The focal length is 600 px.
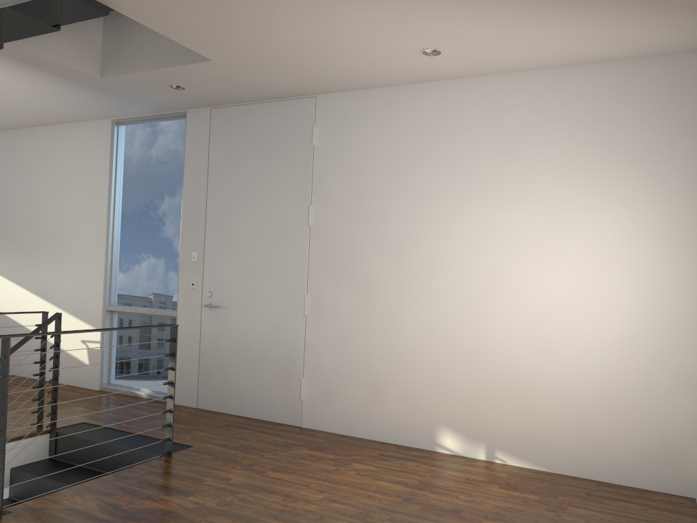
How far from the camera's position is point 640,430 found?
3067 millimetres

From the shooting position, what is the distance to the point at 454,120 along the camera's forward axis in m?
3.55

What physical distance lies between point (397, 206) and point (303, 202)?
678 millimetres

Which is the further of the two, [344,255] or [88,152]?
[88,152]

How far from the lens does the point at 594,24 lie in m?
2.74

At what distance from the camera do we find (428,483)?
2982 mm

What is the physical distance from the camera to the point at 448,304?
11.6 ft

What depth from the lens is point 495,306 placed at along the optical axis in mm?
3418

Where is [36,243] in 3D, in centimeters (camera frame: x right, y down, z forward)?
(-272, -30, 526)

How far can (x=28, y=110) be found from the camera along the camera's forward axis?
4.75m

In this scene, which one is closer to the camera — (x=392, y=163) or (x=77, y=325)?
(x=392, y=163)

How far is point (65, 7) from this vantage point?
107 inches

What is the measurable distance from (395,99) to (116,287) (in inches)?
108

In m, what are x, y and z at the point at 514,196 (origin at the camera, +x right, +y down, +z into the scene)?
(0.93, -0.45, 3.38)

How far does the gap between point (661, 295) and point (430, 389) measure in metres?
1.34

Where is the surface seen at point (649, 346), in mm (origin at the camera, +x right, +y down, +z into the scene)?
(1526, 353, 3056)

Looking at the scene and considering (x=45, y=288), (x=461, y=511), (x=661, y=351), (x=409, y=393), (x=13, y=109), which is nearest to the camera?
(x=461, y=511)

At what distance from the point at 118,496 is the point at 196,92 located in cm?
262

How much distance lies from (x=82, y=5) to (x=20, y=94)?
197 centimetres

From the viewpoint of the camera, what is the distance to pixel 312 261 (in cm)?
398

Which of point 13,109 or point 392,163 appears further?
point 13,109

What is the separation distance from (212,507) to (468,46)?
98.5 inches

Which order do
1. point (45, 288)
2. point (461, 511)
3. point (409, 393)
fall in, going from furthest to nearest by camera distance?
point (45, 288)
point (409, 393)
point (461, 511)
